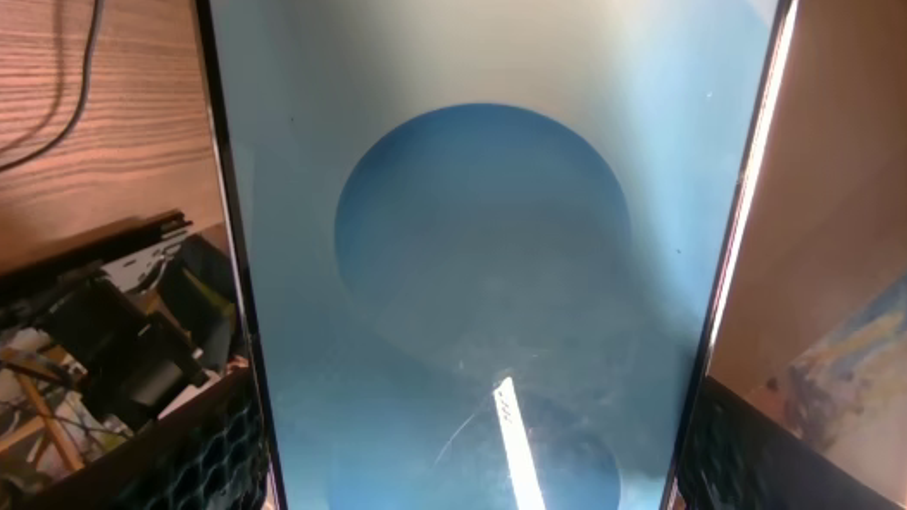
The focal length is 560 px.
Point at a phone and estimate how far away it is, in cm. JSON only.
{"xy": [495, 52], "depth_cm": 6.9}
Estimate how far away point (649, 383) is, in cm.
8.5
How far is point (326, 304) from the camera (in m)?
0.082
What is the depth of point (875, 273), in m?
0.842
